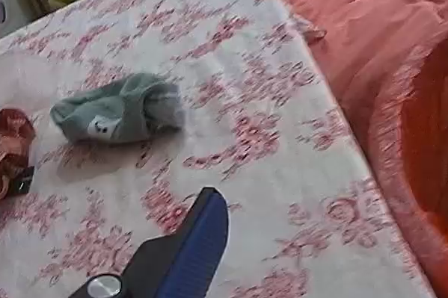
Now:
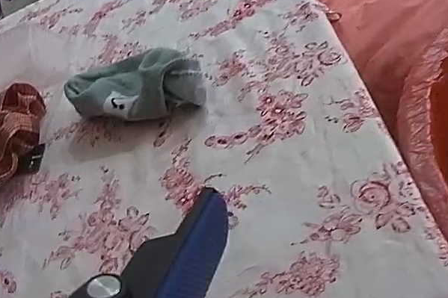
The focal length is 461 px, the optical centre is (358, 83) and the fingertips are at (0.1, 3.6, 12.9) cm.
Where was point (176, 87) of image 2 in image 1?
[156, 110]
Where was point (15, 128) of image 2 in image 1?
[5, 151]
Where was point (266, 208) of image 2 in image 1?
[241, 226]
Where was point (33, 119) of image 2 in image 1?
[22, 142]
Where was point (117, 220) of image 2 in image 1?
[102, 239]
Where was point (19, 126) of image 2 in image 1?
[8, 150]
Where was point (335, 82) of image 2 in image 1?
[308, 102]
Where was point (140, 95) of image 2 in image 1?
[122, 119]
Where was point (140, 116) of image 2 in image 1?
[122, 139]
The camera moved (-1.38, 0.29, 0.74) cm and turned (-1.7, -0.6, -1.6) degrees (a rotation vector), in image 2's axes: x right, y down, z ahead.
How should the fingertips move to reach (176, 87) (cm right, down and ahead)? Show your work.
Match in image 1: (156, 110)
Lens distortion: too large to triangulate
Depth by eye ≈ 25.2 cm
Right of the camera ≈ -10.5 cm
Down from the camera ≈ 0.2 cm
Offset = (right, down, depth) − fingertips = (-10.5, 0.2, 25.2) − (0.1, 3.6, 12.9) = (-10.6, -3.4, 12.3) cm
Between the fingers? no
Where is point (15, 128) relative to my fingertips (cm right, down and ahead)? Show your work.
Match in image 1: (5, 151)
Lens distortion: too large to triangulate
Depth by eye ≈ 23.2 cm
Right of the camera ≈ -21.8 cm
Down from the camera ≈ 2.9 cm
Offset = (right, down, depth) − fingertips = (-21.8, 2.9, 23.2) − (0.1, 3.6, 12.9) = (-21.9, -0.7, 10.3) cm
Between the fingers? no
